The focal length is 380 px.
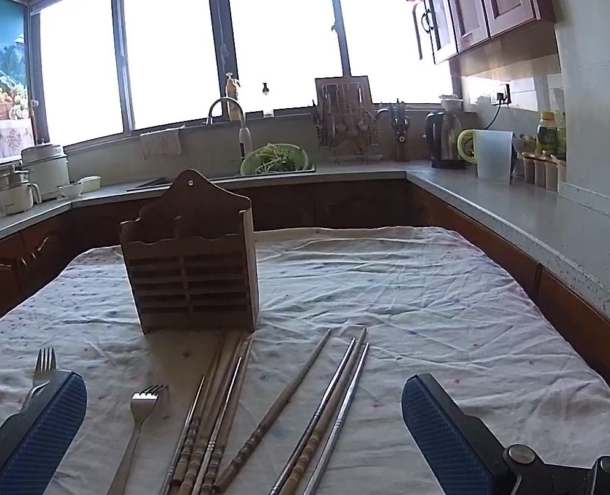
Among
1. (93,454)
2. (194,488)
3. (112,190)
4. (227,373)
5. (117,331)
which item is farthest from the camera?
(112,190)

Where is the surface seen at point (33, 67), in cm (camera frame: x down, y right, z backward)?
(-127.5, -177.2, -186.8)

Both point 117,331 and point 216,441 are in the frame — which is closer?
point 216,441

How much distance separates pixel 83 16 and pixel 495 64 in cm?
242.1

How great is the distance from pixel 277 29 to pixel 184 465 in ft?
7.190

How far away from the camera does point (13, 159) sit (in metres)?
1.751

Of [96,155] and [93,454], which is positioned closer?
[93,454]

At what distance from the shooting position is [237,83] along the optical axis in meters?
1.869

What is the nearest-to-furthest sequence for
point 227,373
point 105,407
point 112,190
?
point 105,407
point 227,373
point 112,190

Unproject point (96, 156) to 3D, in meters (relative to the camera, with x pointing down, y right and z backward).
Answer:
(-0.559, -1.206, -1.948)

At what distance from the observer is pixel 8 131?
5.606 feet

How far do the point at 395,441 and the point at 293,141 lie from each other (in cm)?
178.7

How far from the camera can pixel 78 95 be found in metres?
2.004

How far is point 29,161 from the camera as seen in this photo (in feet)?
5.078

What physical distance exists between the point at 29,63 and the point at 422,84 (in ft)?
8.272

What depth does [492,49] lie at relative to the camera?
1.121 metres

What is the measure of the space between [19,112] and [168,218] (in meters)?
2.284

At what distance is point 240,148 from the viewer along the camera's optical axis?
1.896 meters

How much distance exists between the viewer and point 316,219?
145.8 cm

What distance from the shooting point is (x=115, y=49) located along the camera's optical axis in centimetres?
191.4

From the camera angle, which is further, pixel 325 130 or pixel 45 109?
pixel 45 109

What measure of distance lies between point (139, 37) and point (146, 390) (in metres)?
2.321

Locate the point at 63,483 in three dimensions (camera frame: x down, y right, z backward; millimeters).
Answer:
(176, -171, -197)
